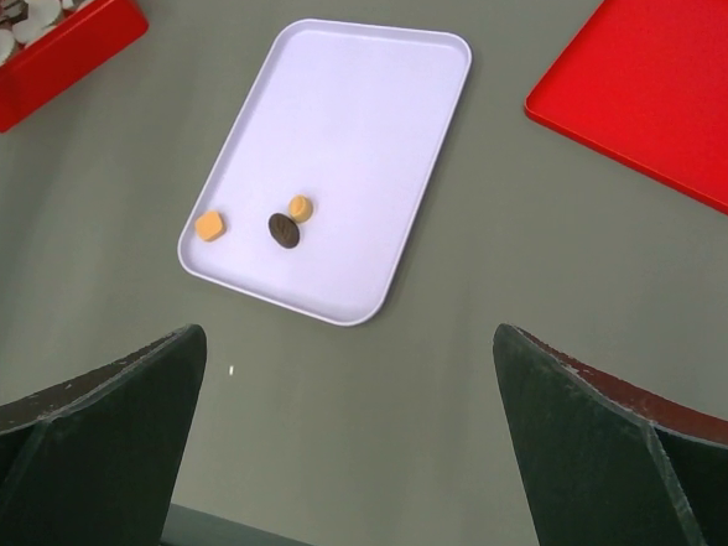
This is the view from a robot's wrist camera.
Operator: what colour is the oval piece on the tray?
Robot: Dark brown
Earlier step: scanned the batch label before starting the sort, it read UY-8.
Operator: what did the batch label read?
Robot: UY-8
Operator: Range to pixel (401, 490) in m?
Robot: Roughly 0.370 m from the viewpoint.
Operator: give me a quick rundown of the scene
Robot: A pale lavender tray with a few small pieces on it sits on a grey-green surface. There's a flat red item at the upper right and a red container holding whitish items at the upper left. Two dark gripper fingers show at the bottom corners.
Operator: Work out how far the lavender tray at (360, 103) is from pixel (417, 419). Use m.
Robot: They're about 0.308 m apart.
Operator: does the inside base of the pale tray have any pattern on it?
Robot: No, the base looks plain and smooth.
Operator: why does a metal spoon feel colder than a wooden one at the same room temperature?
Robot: Metal conducts heat away from your hand faster than wood does.
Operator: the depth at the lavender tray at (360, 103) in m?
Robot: Maybe 0.488 m.
